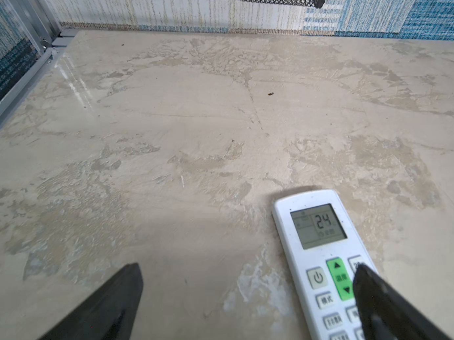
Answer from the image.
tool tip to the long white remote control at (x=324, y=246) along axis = 4.7 centimeters
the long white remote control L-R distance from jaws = 5.7 centimeters right
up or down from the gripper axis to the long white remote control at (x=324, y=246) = down
